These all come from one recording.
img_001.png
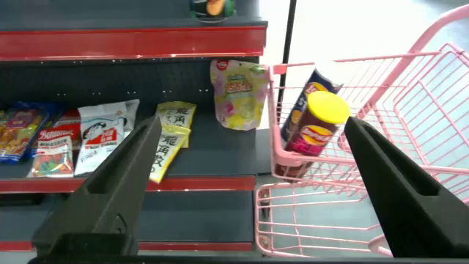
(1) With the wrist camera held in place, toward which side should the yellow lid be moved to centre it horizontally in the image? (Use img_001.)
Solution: left
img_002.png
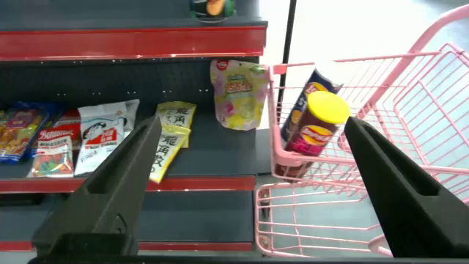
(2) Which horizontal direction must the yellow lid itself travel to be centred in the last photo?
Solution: left
